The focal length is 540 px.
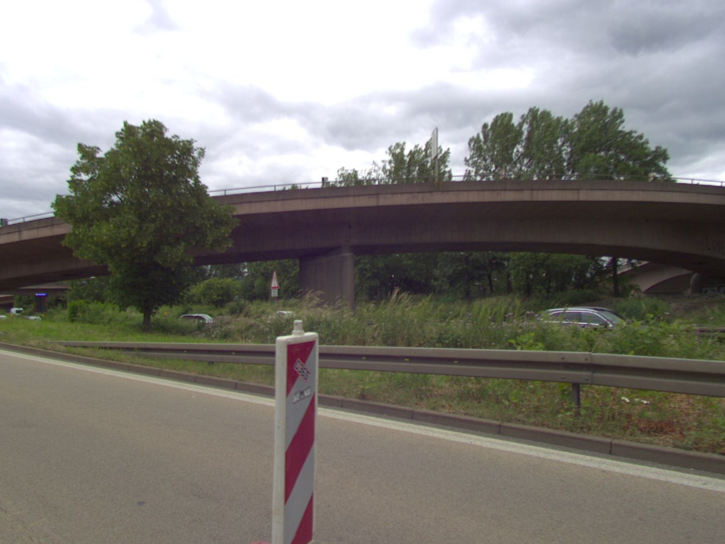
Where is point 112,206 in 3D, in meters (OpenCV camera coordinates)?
(-9.67, -2.45, 20.08)

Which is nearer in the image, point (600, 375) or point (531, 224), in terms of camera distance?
point (600, 375)

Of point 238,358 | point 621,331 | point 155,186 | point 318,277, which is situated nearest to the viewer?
point 238,358

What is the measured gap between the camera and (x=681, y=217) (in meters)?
41.7

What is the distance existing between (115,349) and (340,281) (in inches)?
958

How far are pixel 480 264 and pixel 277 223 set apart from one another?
24819mm

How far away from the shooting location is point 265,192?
30852mm

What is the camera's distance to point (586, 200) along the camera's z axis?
33.9m

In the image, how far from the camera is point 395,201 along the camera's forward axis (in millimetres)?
31154

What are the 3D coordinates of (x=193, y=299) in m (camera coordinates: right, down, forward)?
(-6.27, 0.97, 19.50)

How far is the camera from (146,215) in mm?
17281

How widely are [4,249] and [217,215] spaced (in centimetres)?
2657

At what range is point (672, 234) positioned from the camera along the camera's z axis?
138 feet

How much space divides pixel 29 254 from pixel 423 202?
2912 cm

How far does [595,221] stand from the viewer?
38677mm

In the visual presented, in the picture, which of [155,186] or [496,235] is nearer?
[155,186]

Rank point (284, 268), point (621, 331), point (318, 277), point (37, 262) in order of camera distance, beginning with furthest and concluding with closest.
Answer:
point (284, 268) > point (37, 262) > point (318, 277) > point (621, 331)

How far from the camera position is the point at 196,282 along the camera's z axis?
776 inches

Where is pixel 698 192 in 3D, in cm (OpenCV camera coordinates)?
(2112, -485, 3685)

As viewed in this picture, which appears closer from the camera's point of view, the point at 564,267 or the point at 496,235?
the point at 496,235

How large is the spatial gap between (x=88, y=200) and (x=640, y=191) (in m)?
31.3

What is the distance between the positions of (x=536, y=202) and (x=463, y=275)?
23463 millimetres

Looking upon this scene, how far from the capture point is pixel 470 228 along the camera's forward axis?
118 ft
